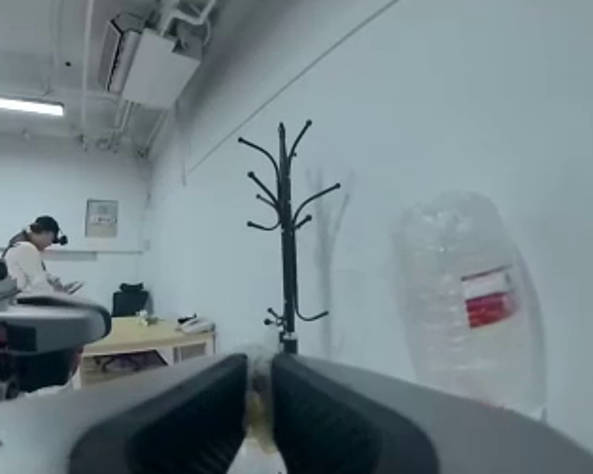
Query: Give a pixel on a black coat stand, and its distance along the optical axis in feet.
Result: column 286, row 237, 3.3 feet
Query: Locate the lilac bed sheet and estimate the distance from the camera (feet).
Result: no lilac bed sheet in view
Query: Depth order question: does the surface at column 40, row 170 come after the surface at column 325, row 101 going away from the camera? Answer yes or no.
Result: yes
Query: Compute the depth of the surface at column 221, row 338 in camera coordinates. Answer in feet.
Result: 6.3
